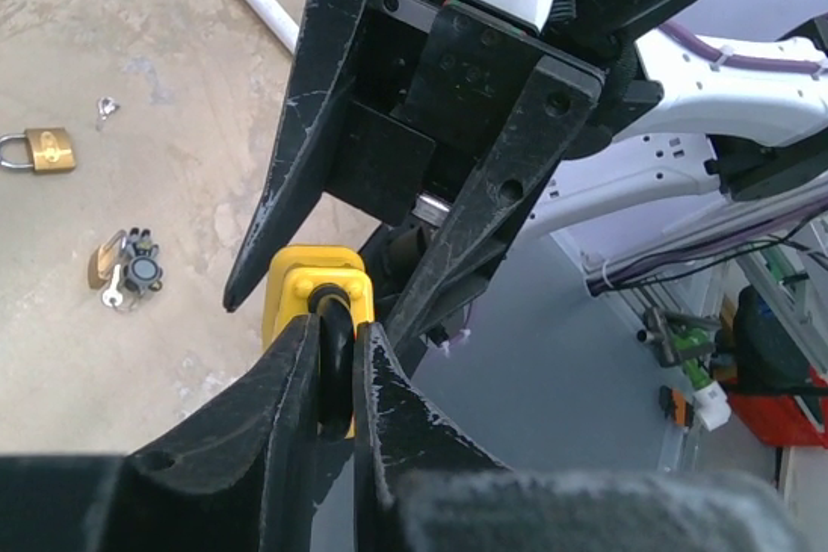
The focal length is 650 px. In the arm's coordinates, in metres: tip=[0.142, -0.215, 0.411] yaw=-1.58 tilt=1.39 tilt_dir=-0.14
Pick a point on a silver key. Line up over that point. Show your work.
Silver key: pixel (111, 297)
Going straight down, the gripper lands at: (7, 495)
Gap right in the picture ≈ 0.039 m
Gap up in the picture ≈ 0.151 m
Picture right, in the arm's axes = (cos(yaw), sin(yaw)) = (cos(-1.58), sin(-1.58)) = (-0.009, -1.000)
Picture up, in the arm's axes = (-sin(yaw), cos(yaw)) = (1.000, -0.009)
Move = gap right · picture right + gap up · picture up = 0.039 · (-0.009, -1.000) + 0.151 · (1.000, -0.009) = (0.151, -0.040) m
Goal = tip + move = (0.142, -0.215) + (0.151, -0.040) = (0.293, -0.255) m
Distance to move = √(0.151² + (-0.040)²) = 0.156 m
Lined up before moving (within 0.02 m)? 0.156 ≥ 0.02, so no
